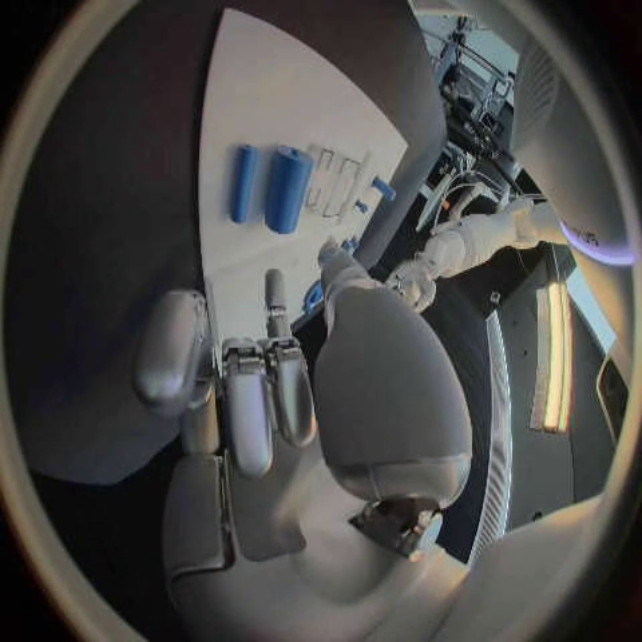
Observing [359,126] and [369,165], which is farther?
[369,165]

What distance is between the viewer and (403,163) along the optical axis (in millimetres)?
329

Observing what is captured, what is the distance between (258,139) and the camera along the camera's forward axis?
0.108 meters

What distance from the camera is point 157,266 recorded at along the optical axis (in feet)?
0.349

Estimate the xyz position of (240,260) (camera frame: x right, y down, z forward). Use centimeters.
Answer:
(-8.2, -5.3, 17.9)

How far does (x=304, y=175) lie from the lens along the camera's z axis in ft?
0.415

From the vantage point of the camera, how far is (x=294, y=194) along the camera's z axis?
0.136 meters

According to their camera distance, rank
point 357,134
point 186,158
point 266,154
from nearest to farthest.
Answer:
point 186,158 < point 266,154 < point 357,134

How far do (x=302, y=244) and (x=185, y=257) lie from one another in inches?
6.54

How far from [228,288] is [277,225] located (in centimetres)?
8.4

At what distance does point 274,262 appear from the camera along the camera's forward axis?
0.760 ft

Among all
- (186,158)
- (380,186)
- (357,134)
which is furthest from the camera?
(380,186)

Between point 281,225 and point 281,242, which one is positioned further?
point 281,242

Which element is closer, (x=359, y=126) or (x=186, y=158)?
(x=186, y=158)

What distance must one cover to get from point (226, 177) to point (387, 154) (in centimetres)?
28.4

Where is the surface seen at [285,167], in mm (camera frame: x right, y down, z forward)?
(-24, -96, 120)

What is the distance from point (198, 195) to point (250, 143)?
5.0 centimetres

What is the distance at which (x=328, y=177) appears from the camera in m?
0.177

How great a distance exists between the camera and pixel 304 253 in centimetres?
27.6

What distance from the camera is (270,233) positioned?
19.0 centimetres

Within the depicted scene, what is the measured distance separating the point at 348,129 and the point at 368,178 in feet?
0.375

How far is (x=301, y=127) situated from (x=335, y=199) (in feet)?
0.307

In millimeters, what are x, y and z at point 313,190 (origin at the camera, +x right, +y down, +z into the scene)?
(-3, -115, 178)
